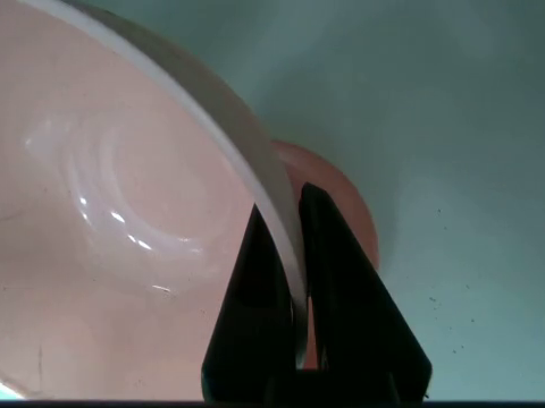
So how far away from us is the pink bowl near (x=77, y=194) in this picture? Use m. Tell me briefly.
0.153 m from the camera.
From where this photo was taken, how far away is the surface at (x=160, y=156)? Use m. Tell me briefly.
About 0.141 m from the camera.
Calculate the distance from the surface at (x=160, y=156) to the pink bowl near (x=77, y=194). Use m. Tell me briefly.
Around 0.043 m, point to point.
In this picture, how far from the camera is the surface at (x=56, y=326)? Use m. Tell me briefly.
The surface at (x=56, y=326) sits about 0.149 m away.
